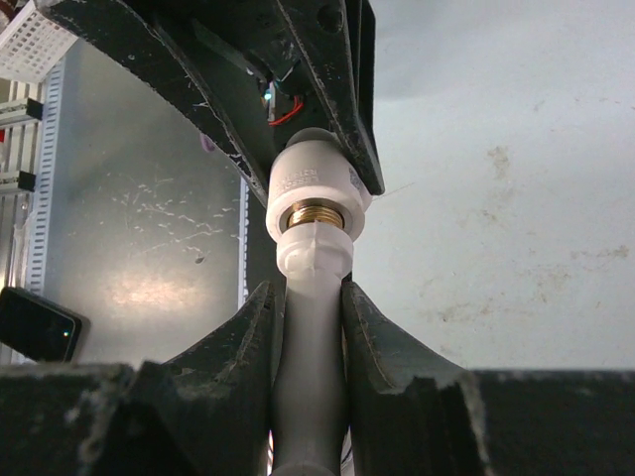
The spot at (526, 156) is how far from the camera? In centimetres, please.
45.3 centimetres
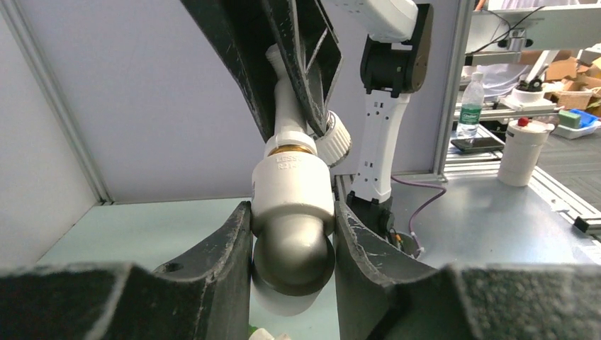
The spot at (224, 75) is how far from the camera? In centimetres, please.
78.7 centimetres
